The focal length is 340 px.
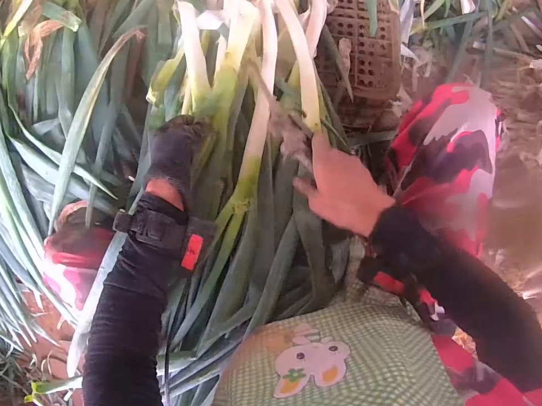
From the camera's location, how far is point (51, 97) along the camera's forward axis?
46.5 centimetres

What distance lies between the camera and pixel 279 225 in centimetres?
47.4

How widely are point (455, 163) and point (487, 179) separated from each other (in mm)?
51

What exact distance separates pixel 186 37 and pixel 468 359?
0.59 m

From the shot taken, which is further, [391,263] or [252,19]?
[252,19]

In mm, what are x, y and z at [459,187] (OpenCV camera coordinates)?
(228, -15, 370)

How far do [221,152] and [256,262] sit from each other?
15.8 centimetres

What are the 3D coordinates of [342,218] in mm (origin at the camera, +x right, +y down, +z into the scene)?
(76, 17, 361)

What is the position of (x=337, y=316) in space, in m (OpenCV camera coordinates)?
(0.073, 0.126, 0.362)

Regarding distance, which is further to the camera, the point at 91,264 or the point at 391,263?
the point at 91,264

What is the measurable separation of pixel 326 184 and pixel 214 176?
16.5 cm

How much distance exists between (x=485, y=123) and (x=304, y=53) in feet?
0.98

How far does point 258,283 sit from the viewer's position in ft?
1.42

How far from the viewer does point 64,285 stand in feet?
1.45

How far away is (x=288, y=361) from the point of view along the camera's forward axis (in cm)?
30.1

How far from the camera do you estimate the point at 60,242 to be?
0.46 m

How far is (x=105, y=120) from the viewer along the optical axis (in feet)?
1.66

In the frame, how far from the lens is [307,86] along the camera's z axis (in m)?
0.51

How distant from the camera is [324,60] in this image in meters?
0.61

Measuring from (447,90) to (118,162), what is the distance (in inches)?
21.76
